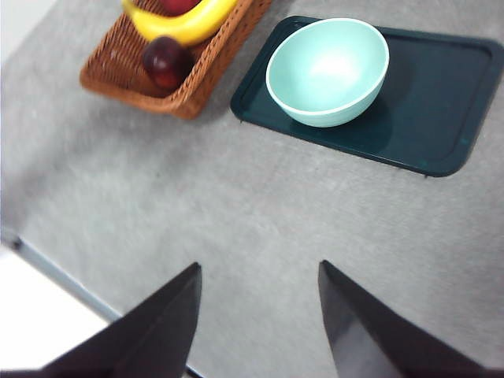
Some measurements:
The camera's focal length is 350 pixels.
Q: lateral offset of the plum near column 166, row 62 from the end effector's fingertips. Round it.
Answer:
left: 11 cm
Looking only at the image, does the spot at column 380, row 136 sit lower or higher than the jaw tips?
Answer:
higher
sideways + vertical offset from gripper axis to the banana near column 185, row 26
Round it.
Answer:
left: 10 cm, up: 10 cm
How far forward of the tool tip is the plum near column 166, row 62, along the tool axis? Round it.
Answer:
36 cm
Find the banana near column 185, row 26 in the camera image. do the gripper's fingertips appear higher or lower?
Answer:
lower
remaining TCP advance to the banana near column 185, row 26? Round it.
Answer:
42 cm
